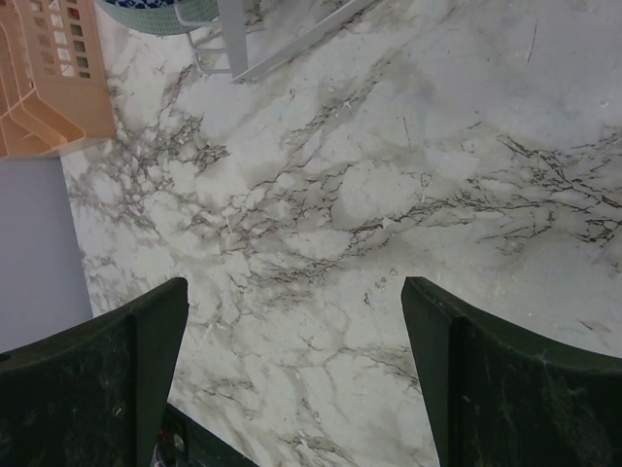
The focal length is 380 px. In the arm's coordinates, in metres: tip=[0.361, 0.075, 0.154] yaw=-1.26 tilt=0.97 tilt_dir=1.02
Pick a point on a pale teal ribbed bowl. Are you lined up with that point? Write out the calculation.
Pale teal ribbed bowl: pixel (158, 21)
Spot straight below the gripper: (446, 230)
Error right in the picture ~ -0.157 m
Error up in the picture ~ 0.136 m
Picture right, in the arm's axes = (cos(yaw), sin(yaw)) = (cos(-1.26), sin(-1.26)) = (0.306, -0.952)
Picture up, in the arm's axes = (-sin(yaw), cos(yaw)) = (0.952, 0.306)
Move = error right * picture right + error up * picture up = -0.157 * (0.306, -0.952) + 0.136 * (0.952, 0.306) = (0.081, 0.191) m
Target = tip + move = (0.361, 0.075) + (0.081, 0.191) = (0.442, 0.266) m
Length of the move = sqrt(0.081**2 + 0.191**2) = 0.207 m
Lined up (within 0.02 m)? 0.207 >= 0.02, so no
